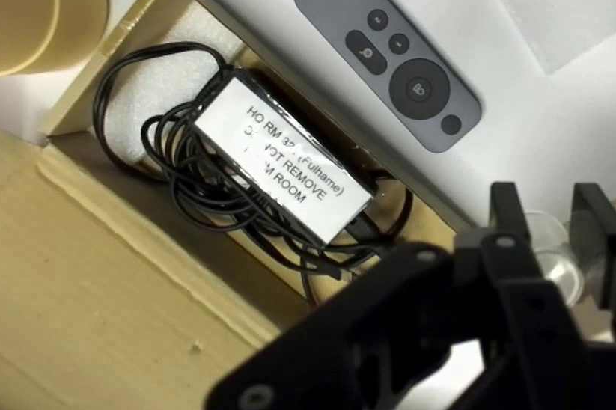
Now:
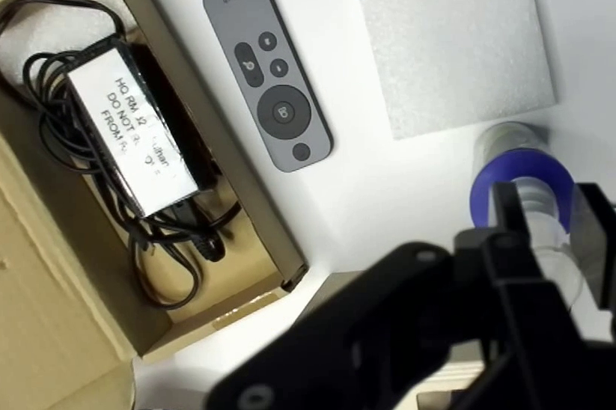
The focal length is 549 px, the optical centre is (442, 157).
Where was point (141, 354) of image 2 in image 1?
hidden
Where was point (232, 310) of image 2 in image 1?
hidden
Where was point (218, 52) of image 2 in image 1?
[329, 51]
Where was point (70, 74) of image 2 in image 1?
[196, 123]
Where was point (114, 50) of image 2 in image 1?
[234, 80]
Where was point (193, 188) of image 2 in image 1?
[367, 198]
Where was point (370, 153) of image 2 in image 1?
[524, 101]
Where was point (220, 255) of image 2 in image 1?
hidden
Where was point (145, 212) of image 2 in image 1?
[324, 240]
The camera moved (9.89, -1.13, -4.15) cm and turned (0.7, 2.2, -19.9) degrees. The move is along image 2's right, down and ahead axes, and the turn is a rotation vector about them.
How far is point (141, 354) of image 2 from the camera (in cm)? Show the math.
In image 1: hidden, so can't triangulate
Estimated depth ≈ 38.6 cm
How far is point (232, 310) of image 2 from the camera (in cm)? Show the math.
In image 1: hidden, so can't triangulate
Estimated depth ≈ 37.7 cm
